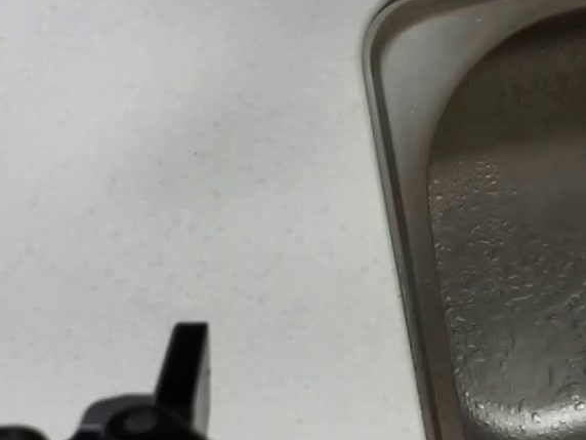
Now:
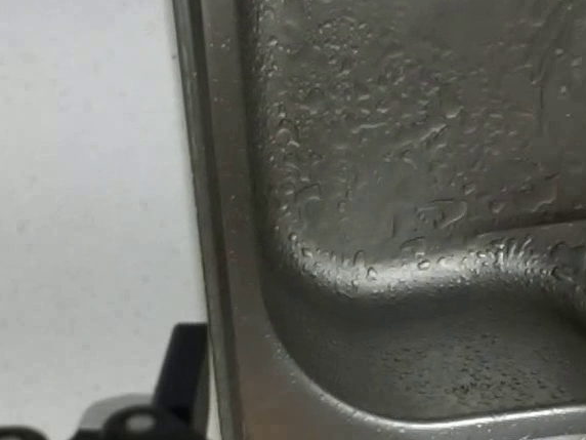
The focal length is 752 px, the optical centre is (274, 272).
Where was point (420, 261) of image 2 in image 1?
[576, 403]
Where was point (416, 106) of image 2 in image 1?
[556, 278]
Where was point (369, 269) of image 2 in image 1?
[533, 414]
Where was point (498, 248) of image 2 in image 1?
out of view
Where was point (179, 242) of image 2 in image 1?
[410, 422]
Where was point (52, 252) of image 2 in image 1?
[320, 438]
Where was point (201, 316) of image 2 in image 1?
out of view
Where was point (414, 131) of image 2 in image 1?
[557, 298]
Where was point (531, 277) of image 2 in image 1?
out of view
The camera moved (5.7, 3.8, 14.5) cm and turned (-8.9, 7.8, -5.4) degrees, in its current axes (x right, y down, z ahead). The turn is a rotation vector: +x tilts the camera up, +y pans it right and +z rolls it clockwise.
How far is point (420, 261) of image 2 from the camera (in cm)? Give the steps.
In image 1: (576, 403)
Lens distortion: small
With the camera's turn undone = (576, 403) rotated by (8.9, -7.8, 5.4) degrees = (451, 303)
Shift in y = 303 - 261 = 42 px
Pixels from centre = 303 - 272 = 31 px
Depth = (focal length · move down - pixels from centre · move ahead) / shift = (752 · 3.8 - 31 · 14.5) / 42 = (2857.6 - 449.5) / 42 = 2408.1 / 42 = 57.3 cm
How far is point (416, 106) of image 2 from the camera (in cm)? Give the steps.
In image 1: (556, 278)
Lens distortion: small
With the camera's turn undone = (556, 278) rotated by (8.9, -7.8, 5.4) degrees = (450, 184)
Shift in y = 184 - 106 = 78 px
Pixels from centre = 184 - 272 = -88 px
Depth = (focal length · move down - pixels from centre · move ahead) / shift = (752 · 3.8 - (-88) · 14.5) / 78 = (2857.6 - (-1276)) / 78 = 4133.6 / 78 = 53.0 cm
